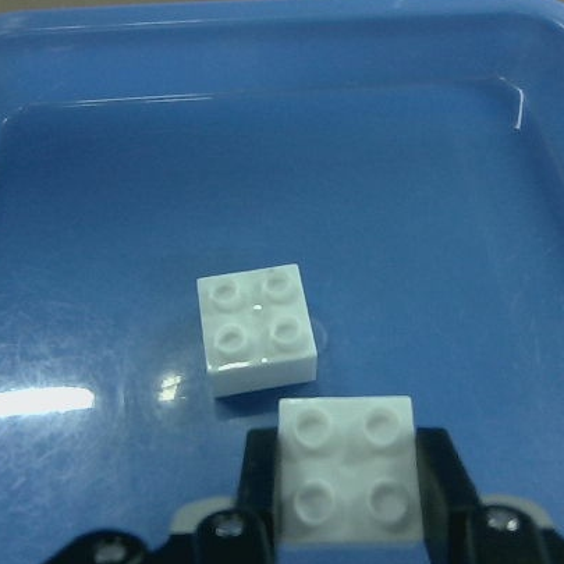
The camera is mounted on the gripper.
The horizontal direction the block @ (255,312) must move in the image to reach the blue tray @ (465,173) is right.
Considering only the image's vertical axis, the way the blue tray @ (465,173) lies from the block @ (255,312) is up.
